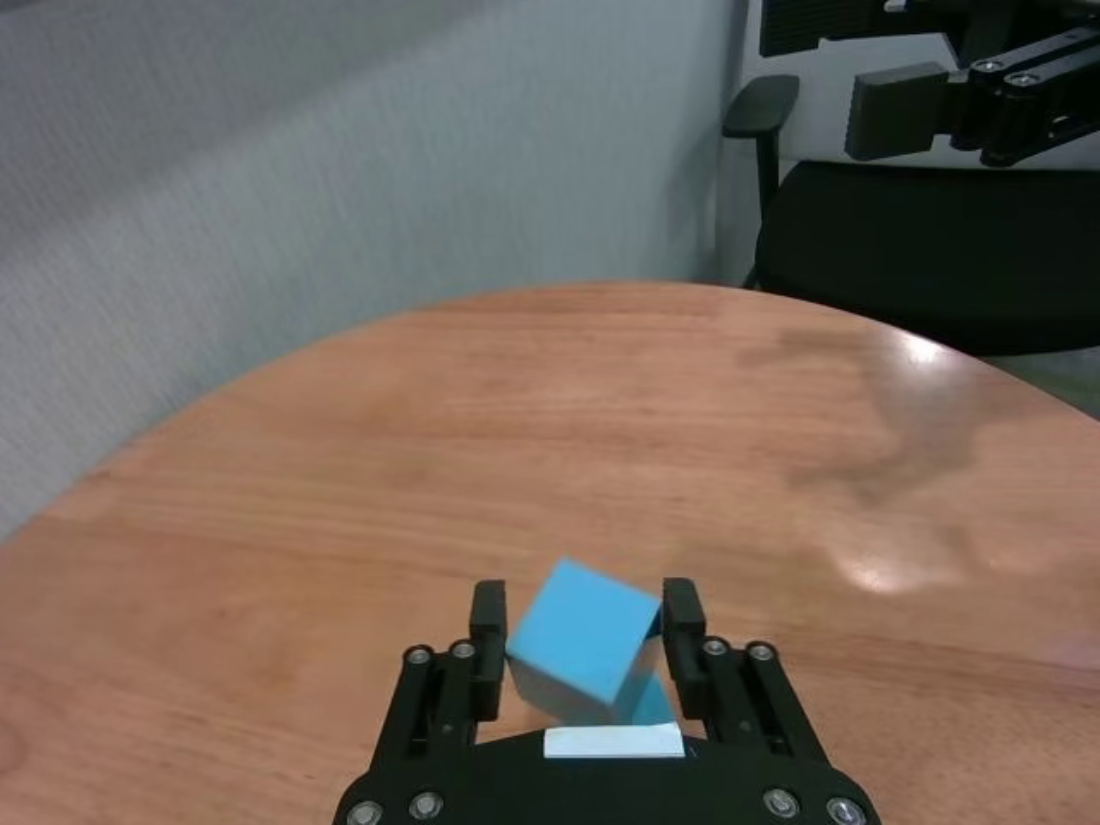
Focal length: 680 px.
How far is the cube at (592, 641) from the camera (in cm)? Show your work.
Actual size ≈ 3.6 cm
Endpoints: (507, 644), (658, 640)
Size in pixels = √((658 − 507)² + (644 − 640)²) = 151 px
Distance from the camera = focal length × actual size ÷ size in pixels = 680 × 3.6 ÷ 151 = 16.2 cm
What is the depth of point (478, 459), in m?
0.35
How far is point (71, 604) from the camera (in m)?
0.32
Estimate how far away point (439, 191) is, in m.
0.60
